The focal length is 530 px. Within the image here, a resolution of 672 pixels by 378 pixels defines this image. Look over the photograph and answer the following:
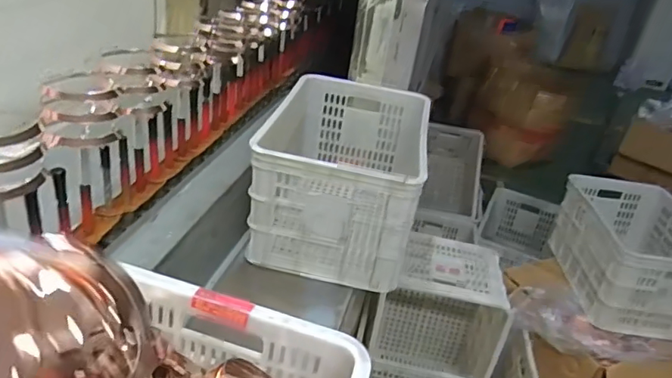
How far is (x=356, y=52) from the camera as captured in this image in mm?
1503

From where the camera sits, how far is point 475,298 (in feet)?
4.568

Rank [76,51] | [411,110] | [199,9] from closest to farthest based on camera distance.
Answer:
[76,51], [411,110], [199,9]

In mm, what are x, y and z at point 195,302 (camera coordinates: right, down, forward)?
(-163, 131, 615)

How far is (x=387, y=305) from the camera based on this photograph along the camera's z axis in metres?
1.865

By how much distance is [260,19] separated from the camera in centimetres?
143.5

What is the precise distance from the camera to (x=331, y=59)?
2.291 meters

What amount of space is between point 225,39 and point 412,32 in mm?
519

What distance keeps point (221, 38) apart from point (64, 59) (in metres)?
0.374

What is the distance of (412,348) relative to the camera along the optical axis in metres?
1.871

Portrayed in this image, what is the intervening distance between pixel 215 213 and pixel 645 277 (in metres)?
1.232

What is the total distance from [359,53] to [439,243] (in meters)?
0.600

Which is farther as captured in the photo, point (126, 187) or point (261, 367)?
point (126, 187)

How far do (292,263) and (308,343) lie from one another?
0.555 m

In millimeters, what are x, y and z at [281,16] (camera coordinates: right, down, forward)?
(-161, -514, 1563)

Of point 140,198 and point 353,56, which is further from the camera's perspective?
point 353,56

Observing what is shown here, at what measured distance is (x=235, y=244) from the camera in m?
1.165

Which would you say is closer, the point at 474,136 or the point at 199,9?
the point at 199,9

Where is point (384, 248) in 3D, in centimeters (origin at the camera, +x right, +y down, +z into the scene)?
(9.8, 12.1, 107.6)

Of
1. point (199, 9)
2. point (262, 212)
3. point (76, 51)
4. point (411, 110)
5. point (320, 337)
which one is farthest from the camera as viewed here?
point (199, 9)

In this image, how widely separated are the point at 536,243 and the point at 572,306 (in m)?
0.759

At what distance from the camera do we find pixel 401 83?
146.7 centimetres

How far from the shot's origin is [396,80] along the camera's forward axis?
147.2cm
